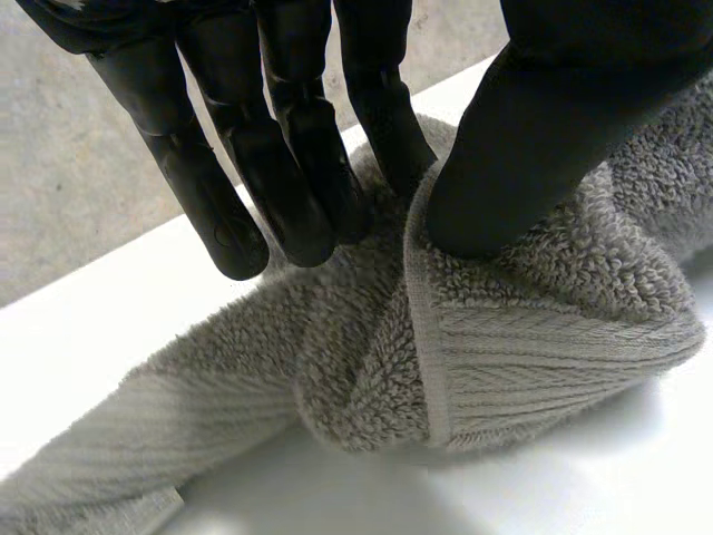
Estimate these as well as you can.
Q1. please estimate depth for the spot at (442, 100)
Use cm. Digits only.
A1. 62.9

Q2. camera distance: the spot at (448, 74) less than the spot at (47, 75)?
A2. no

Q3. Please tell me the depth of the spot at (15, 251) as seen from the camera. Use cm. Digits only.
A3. 53.4

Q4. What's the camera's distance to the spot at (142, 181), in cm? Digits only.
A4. 59.0

